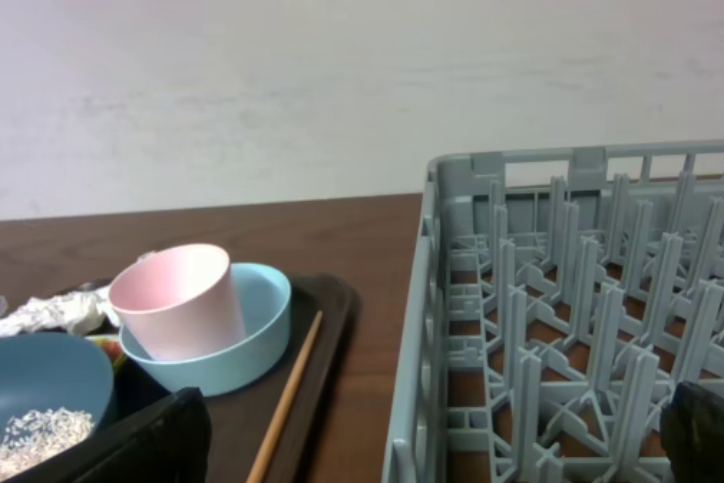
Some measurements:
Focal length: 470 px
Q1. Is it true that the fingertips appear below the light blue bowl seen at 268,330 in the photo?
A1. Yes.

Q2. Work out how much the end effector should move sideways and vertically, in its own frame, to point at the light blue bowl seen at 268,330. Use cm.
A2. 11.3 centimeters left, 11.0 centimeters down.

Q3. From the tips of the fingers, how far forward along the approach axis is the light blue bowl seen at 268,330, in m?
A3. 0.200 meters.

